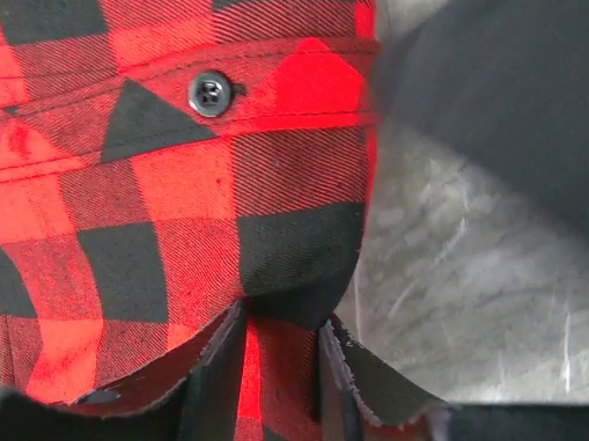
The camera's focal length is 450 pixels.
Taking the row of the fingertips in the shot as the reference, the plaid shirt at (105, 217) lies above it.
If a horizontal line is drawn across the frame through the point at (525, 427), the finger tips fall above it.
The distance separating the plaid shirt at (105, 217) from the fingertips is 0.081 m.
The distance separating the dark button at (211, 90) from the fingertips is 0.074 m.
